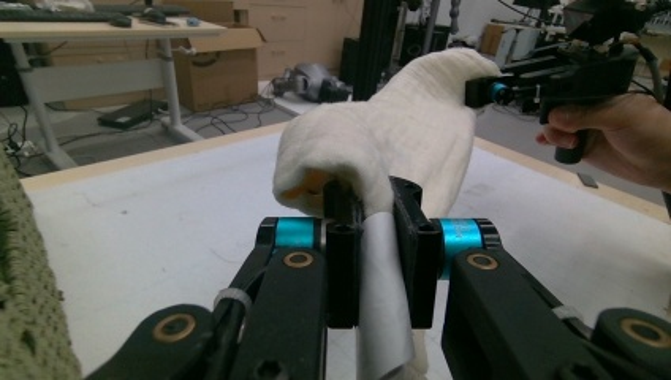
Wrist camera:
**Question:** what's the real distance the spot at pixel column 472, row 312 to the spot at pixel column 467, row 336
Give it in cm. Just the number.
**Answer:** 0.9

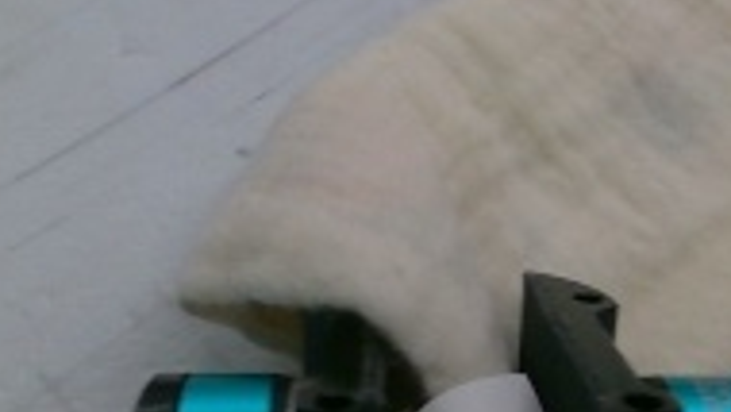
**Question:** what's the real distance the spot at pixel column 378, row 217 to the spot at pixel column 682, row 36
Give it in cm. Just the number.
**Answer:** 6.6

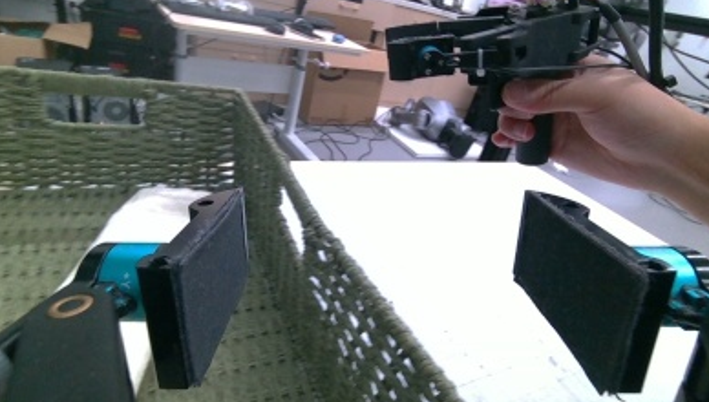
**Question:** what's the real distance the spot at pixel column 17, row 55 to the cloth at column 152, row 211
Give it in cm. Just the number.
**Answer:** 227.8

